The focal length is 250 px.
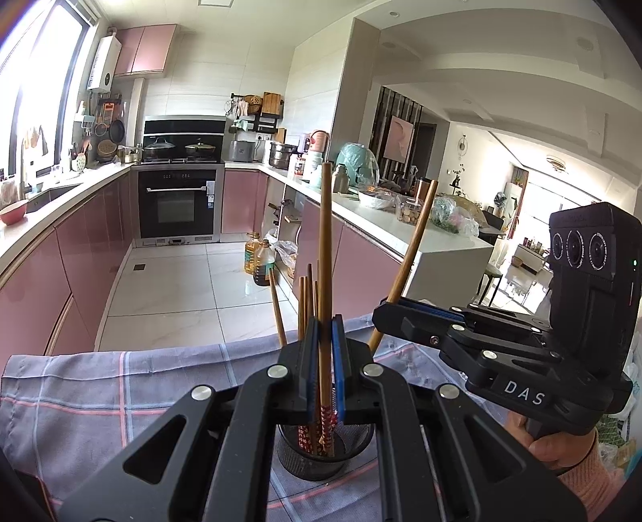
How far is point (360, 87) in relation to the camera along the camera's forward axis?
1.544m

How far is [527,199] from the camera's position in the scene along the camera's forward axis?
4.189 metres

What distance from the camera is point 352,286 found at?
1029mm

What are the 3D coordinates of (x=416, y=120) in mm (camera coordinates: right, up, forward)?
(1537, 2278, 3380)

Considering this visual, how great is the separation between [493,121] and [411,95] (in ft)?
4.981

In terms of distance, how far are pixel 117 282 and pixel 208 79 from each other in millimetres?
2155

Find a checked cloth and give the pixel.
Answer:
(100, 394)

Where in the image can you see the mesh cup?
[321, 458]

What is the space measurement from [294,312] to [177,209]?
1437 mm

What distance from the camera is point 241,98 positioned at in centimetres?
213.4

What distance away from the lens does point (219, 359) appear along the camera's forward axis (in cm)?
31.9

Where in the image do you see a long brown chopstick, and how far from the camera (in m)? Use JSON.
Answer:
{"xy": [326, 257], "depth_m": 0.118}

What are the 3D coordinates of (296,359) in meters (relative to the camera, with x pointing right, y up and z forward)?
(-0.010, -0.038, 0.090)

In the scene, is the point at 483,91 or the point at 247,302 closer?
the point at 247,302

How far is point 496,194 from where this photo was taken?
4.715m

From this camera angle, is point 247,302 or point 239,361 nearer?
point 239,361

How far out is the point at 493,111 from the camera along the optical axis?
101.31 inches

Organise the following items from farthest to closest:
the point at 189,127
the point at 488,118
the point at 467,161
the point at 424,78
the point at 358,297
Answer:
the point at 467,161 → the point at 488,118 → the point at 424,78 → the point at 189,127 → the point at 358,297

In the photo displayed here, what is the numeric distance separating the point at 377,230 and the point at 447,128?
422.3 cm

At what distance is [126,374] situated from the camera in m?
0.241
